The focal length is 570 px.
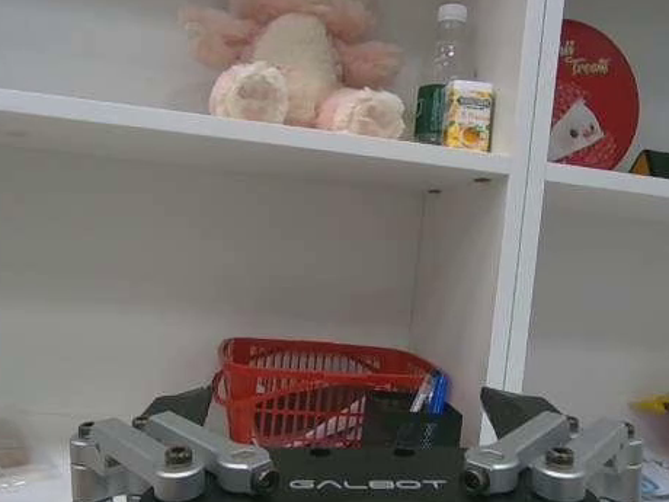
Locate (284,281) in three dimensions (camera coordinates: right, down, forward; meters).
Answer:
(-0.066, 0.041, 0.750)

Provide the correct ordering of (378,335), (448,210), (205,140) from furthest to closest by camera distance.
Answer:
(378,335)
(448,210)
(205,140)

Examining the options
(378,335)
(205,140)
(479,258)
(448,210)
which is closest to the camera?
(205,140)

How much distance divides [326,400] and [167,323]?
25.4cm

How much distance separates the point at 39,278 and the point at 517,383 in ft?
1.863

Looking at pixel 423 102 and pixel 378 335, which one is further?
pixel 378 335

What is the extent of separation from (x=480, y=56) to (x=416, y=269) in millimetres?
285

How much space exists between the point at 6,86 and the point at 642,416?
38.78 inches

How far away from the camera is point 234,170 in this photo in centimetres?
71.2

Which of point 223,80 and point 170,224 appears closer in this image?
point 223,80

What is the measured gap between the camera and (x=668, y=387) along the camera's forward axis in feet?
2.829

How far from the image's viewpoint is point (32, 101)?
1.531 feet

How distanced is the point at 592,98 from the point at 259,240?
467 millimetres

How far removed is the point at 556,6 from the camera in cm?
55.4

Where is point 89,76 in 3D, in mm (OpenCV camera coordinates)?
(-303, -216, 700)

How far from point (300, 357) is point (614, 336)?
46.9 centimetres

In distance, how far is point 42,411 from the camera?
2.278ft

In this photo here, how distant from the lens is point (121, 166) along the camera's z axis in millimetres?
707

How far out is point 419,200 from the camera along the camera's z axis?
78.1 cm

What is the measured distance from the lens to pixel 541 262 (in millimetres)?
818

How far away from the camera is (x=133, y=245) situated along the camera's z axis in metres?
0.713

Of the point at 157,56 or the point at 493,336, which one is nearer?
the point at 493,336

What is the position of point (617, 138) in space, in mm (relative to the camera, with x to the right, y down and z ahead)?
(368, -146, 750)
